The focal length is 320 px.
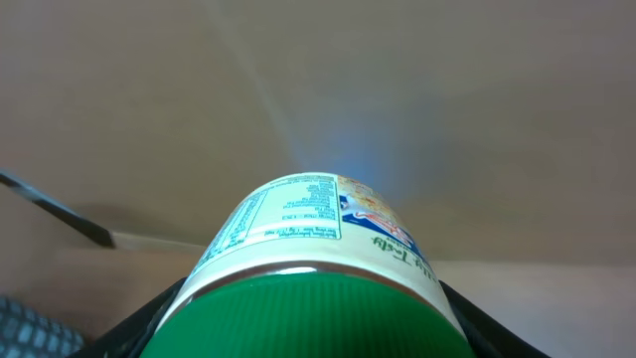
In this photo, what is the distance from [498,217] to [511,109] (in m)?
0.157

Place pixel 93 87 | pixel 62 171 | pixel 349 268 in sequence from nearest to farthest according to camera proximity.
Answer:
pixel 349 268 → pixel 93 87 → pixel 62 171

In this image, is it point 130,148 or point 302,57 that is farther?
point 130,148

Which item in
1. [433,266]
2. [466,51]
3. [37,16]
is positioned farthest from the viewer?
[433,266]

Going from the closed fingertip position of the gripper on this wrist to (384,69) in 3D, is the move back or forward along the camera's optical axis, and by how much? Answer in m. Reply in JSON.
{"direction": "forward", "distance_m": 0.146}

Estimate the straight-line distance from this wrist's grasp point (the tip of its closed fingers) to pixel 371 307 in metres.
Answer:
0.039

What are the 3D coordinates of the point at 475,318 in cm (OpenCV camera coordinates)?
(3.4, 3.0, 6.8)

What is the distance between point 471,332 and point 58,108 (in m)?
0.466

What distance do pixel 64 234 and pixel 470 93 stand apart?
37.94 inches

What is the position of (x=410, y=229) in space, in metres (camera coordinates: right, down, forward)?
(0.124, 0.067, 0.417)

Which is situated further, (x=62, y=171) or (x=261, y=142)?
(x=62, y=171)

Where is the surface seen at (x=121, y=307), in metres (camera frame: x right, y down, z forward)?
(-0.354, 0.239, 0.585)

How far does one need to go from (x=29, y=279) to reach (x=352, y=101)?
0.885 m

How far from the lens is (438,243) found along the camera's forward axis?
0.430 metres

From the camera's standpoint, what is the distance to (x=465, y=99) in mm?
248

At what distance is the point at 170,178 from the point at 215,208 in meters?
0.079

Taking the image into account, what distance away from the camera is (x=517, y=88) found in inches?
9.13

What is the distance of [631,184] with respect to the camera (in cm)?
28.5

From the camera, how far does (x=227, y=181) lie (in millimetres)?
418

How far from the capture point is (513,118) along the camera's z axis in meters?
0.253

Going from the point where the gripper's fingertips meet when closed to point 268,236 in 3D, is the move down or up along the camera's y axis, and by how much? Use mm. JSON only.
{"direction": "up", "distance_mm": 21}

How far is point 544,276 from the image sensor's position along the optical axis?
0.383 m

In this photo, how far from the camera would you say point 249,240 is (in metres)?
0.076

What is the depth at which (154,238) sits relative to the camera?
661mm

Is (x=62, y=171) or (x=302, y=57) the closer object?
(x=302, y=57)

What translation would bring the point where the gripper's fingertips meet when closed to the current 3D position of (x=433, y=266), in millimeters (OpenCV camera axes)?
(162, 86, 343)

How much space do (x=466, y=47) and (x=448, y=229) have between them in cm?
24.6
